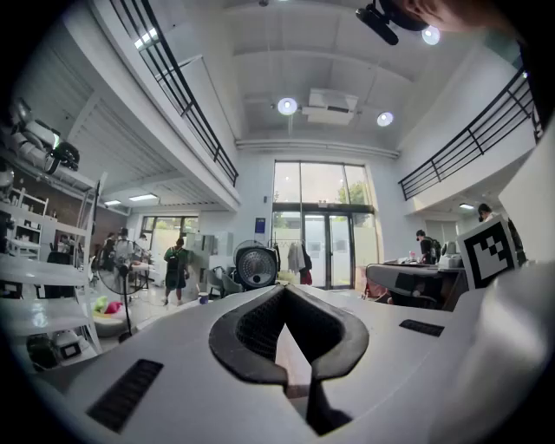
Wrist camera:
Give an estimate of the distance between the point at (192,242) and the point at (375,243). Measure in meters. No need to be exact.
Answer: Approximately 5.62 meters.
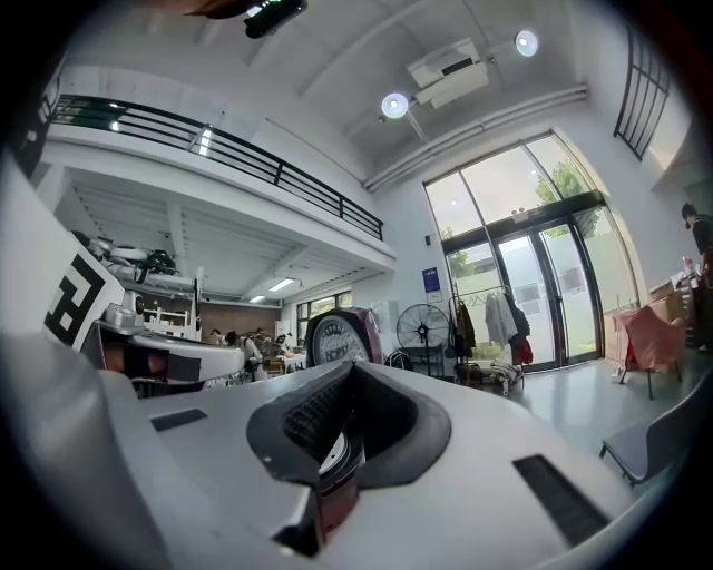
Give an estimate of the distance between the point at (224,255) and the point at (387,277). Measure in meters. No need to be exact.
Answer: Approximately 3.45 meters.
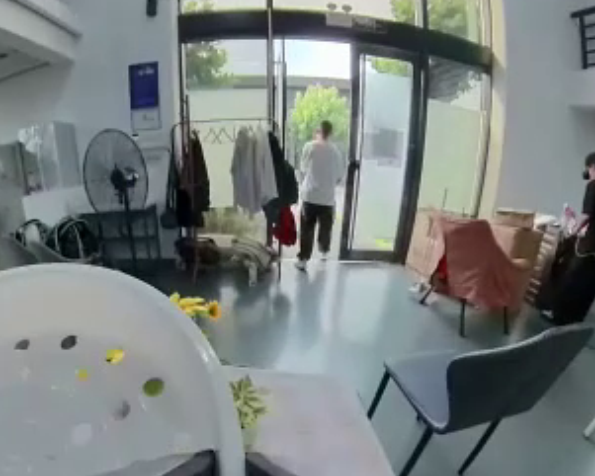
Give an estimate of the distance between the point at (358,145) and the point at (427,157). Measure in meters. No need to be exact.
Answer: Approximately 0.84 meters.
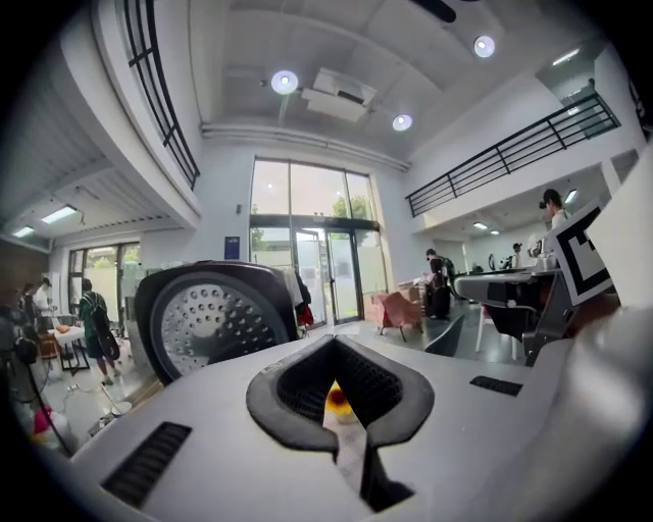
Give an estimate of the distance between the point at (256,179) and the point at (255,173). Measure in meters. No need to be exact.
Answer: Approximately 0.19 meters.
